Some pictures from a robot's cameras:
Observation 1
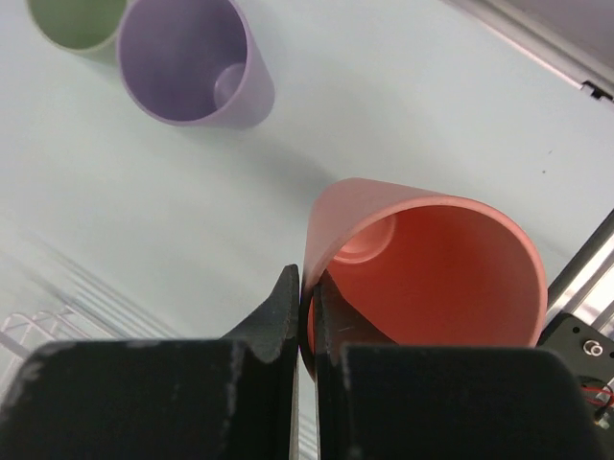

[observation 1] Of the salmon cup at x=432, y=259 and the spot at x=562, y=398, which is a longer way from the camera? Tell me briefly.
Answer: Looks like the salmon cup at x=432, y=259.
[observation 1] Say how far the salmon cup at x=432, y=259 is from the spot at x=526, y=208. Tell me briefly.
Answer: Somewhere around 19.0 cm.
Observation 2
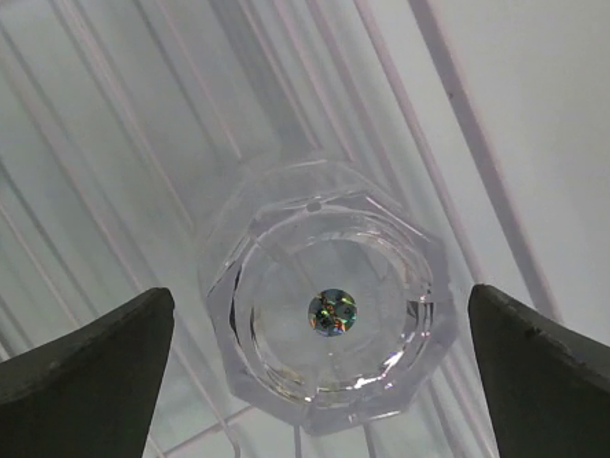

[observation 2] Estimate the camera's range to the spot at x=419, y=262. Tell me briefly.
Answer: Around 13.8 cm.
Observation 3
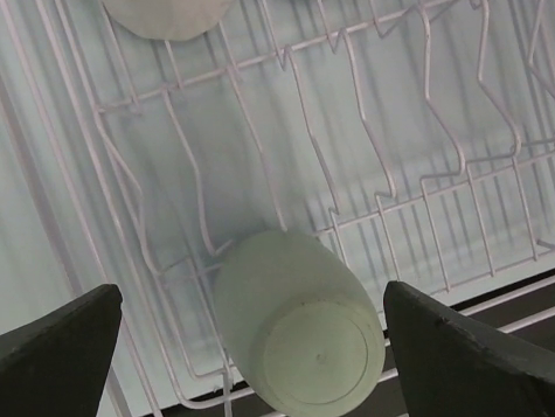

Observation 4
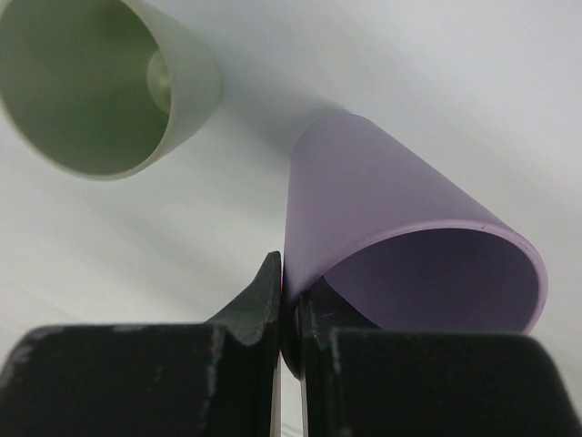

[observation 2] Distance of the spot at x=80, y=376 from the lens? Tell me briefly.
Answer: Looks like 9.7 cm.
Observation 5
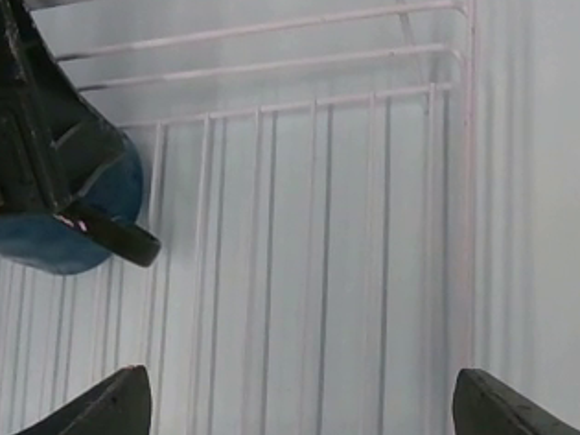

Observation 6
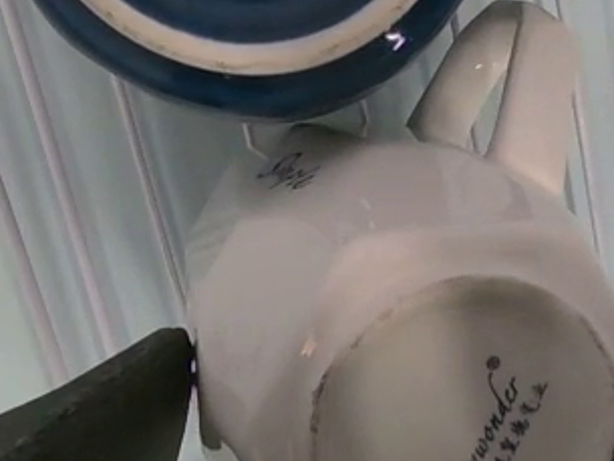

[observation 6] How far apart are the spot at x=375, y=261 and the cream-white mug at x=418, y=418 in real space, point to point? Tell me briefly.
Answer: Around 2.2 cm.
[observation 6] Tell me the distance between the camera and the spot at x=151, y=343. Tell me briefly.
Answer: Maybe 13.8 cm.
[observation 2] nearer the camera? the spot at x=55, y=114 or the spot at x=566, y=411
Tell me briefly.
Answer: The spot at x=566, y=411 is nearer.
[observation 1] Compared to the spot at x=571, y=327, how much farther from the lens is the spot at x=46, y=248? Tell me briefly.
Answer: By about 5.3 cm.
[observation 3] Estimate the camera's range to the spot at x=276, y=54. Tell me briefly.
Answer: Approximately 29.2 cm.
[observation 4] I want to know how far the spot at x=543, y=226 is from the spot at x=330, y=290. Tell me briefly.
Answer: About 21.5 cm.
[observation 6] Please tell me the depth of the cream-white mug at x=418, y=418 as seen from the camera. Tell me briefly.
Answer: Estimated at 10.6 cm.
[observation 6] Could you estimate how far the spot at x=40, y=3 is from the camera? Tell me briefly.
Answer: 12.7 cm or so.
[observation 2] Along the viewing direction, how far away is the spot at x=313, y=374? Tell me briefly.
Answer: 14.2 cm.
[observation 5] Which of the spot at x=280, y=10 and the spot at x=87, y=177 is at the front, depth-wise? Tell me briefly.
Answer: It looks like the spot at x=87, y=177 is nearer.
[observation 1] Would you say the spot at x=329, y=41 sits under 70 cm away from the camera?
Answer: Yes.
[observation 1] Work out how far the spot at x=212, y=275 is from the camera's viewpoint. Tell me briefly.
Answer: Around 37.9 cm.
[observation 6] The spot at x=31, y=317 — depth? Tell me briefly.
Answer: Around 24.0 cm.
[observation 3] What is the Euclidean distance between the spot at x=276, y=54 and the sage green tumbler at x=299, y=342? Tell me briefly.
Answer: Close to 19.5 cm.
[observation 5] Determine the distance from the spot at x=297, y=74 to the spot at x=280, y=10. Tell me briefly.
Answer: It's about 4.0 cm.
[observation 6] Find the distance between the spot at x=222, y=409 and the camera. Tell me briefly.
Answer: I'd estimate 11.7 cm.
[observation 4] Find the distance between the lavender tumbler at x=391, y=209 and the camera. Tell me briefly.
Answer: Its depth is about 10.2 cm.
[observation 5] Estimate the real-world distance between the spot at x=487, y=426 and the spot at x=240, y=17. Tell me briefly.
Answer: I get 33.1 cm.
